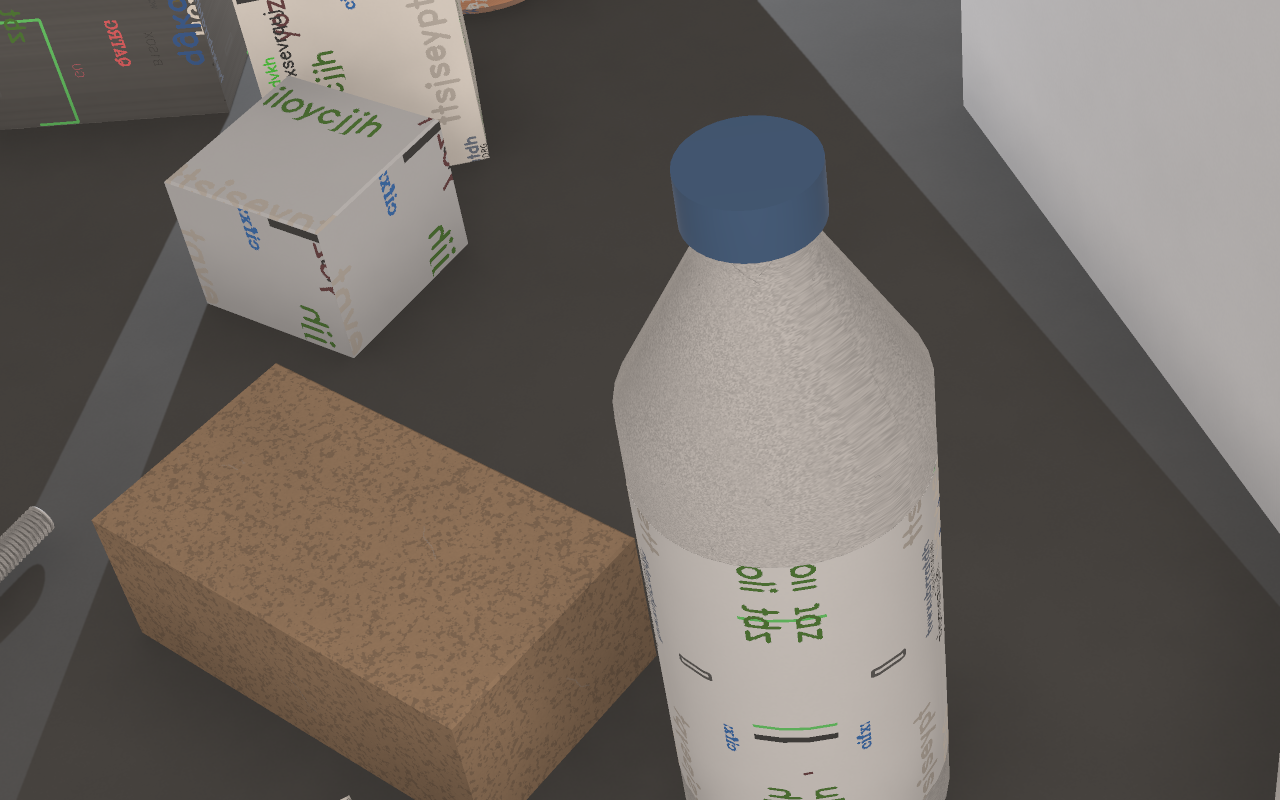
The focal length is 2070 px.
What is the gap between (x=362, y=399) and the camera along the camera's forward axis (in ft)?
2.159

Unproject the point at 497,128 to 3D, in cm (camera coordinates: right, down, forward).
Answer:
(-5.2, -9.9, 75.5)

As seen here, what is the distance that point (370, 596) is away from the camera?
530 mm

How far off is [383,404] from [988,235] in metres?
0.204

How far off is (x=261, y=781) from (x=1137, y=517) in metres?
0.252

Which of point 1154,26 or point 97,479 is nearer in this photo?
point 1154,26

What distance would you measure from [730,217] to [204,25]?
42.3 cm

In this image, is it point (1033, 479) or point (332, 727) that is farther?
point (1033, 479)

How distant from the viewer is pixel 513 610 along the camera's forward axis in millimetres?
520

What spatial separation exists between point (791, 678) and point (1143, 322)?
0.224 m

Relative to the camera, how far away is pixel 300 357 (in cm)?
67.7

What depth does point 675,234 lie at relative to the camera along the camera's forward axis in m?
0.698

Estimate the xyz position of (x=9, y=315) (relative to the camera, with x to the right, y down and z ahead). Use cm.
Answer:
(-21.7, -2.9, 71.2)

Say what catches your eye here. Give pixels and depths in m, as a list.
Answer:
- box (320,213): 0.642 m

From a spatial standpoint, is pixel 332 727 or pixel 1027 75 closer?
pixel 332 727

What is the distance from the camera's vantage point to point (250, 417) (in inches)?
23.02

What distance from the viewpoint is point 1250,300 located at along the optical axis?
0.546 metres

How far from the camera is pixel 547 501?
1.792 feet
